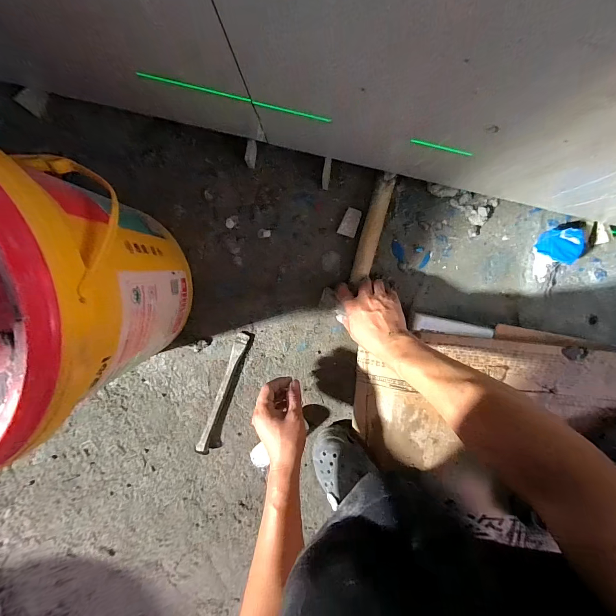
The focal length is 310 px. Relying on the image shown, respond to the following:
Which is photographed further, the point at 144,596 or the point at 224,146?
the point at 144,596

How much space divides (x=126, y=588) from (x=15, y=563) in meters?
0.220

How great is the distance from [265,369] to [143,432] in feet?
0.877

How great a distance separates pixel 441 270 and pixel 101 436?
712 mm

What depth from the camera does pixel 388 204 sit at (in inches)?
20.59

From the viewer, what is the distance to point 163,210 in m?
0.564

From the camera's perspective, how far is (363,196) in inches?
20.98

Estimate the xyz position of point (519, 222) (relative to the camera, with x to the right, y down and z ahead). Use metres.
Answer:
(0.371, -0.149, 0.535)

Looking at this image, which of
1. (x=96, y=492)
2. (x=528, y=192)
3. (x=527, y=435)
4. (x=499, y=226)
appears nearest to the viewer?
(x=527, y=435)

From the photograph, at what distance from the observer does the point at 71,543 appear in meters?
0.624

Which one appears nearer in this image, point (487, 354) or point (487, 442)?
point (487, 442)

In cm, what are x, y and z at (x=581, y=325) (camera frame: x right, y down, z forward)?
(51.1, 3.3, 55.2)

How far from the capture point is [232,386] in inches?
23.03

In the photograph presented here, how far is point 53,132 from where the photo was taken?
1.812ft

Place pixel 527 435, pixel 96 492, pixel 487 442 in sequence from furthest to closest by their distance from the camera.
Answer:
pixel 96 492 → pixel 487 442 → pixel 527 435

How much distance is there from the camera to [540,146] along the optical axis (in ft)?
1.084

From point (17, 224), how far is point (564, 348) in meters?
0.679

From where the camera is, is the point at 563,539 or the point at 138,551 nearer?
the point at 563,539

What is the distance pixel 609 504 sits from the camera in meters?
0.209

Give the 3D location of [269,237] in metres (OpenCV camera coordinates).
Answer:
(-0.066, -0.122, 0.558)

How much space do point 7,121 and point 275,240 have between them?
46.1cm

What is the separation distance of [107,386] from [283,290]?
0.374m

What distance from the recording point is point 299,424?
44.9cm
